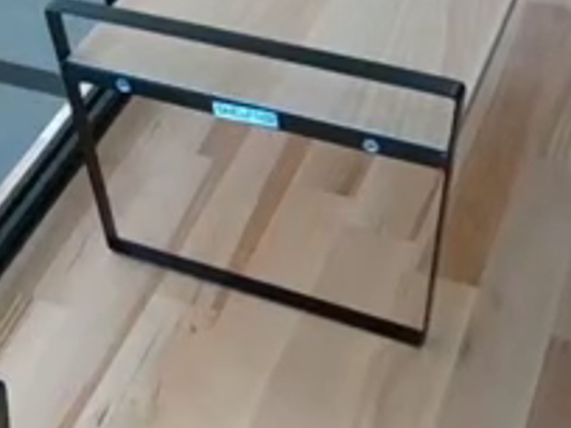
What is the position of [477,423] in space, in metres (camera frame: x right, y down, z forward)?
(0.099, 0.110, 0.474)

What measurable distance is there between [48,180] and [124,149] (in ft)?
0.201

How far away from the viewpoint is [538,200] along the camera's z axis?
0.580 metres

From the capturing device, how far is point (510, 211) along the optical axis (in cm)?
57.3

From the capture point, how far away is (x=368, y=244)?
1.832ft

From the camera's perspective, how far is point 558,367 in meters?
0.496

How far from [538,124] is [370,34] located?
212 mm

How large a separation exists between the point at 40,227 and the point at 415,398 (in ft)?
0.850

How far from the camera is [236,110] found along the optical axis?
1.406 feet

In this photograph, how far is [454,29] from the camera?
0.458 meters

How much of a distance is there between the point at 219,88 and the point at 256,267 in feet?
0.486

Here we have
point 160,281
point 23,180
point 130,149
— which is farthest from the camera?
point 130,149

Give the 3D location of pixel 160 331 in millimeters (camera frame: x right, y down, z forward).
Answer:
(-72, 68, 517)

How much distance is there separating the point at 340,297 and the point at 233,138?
0.503 ft

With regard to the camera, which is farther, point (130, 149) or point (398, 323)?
point (130, 149)

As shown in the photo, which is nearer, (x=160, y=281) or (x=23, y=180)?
(x=160, y=281)

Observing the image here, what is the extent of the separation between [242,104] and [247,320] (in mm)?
148

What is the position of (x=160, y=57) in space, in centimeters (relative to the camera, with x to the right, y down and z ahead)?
(-6.2, -7.7, 44.8)

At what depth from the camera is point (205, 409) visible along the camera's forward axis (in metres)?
0.482

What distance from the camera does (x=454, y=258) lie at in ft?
1.799

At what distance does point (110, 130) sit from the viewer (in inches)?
25.00

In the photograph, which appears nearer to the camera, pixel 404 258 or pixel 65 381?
pixel 65 381

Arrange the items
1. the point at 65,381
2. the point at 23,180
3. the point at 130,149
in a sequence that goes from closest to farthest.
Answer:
the point at 65,381, the point at 23,180, the point at 130,149
